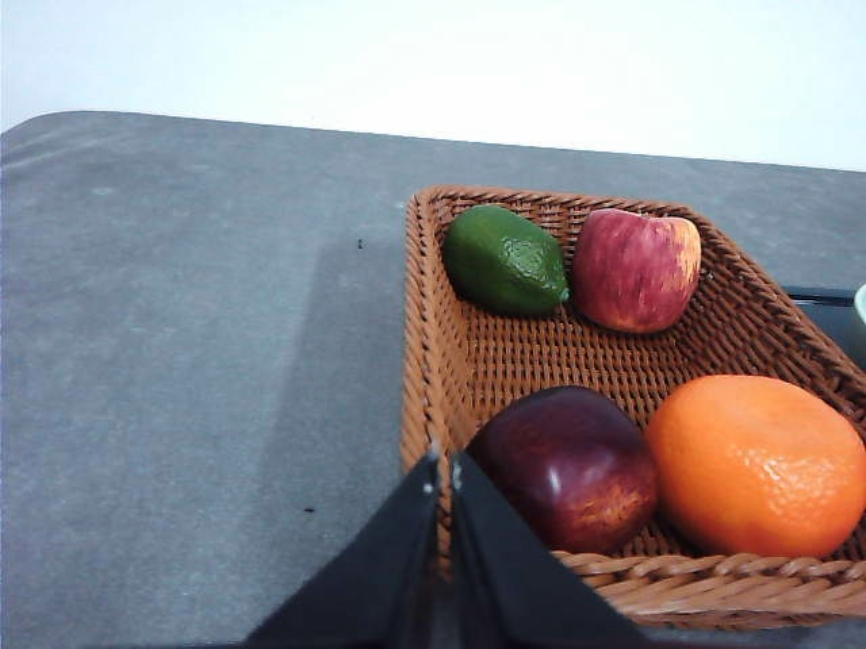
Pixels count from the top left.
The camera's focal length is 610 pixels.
Length of the green fruit? No need to be exact.
=> Lengthwise, the green fruit comes in at around 84 mm.
Give the pixel coordinates of a red-yellow apple.
=> (636, 268)
Any dark red fruit in view?
=> Yes.
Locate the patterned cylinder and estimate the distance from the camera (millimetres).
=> I don't see the patterned cylinder anywhere in the frame.
